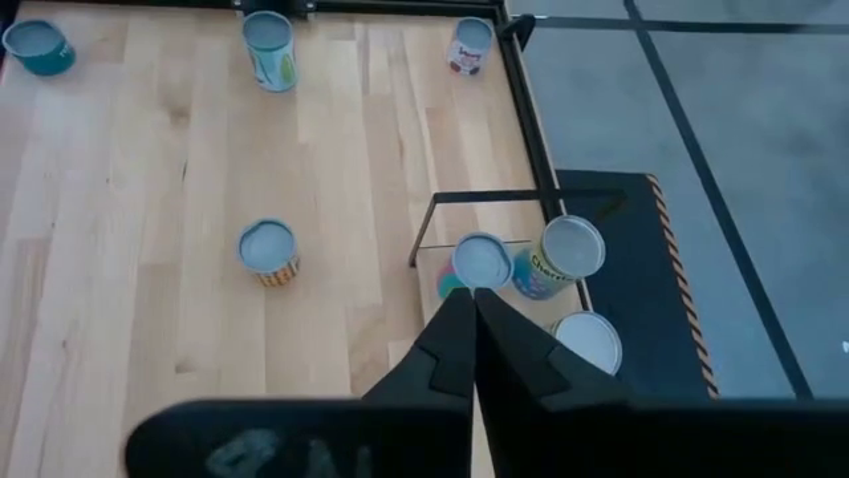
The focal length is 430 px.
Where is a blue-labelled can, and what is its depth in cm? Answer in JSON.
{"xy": [564, 258], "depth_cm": 44.0}
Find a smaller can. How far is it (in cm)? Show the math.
Pixel: (470, 47)
Edges: (453, 40), (488, 52)
Size in pixels = √((488 − 453)² + (52 − 40)²) = 37 px
Physical size ≈ 5.7 cm
Depth = focal length × physical size ÷ size in pixels = 430 × 5.7 ÷ 37 = 66.2 cm
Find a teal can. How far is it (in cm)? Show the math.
Pixel: (36, 44)
Edges: (24, 64), (56, 27)
Size in pixels = √((56 − 24)² + (64 − 27)²) = 49 px
Physical size ≈ 6.4 cm
Depth = focal length × physical size ÷ size in pixels = 430 × 6.4 ÷ 49 = 56.2 cm
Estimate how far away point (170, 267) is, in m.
0.508
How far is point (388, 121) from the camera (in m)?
0.636
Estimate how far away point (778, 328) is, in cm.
161.2
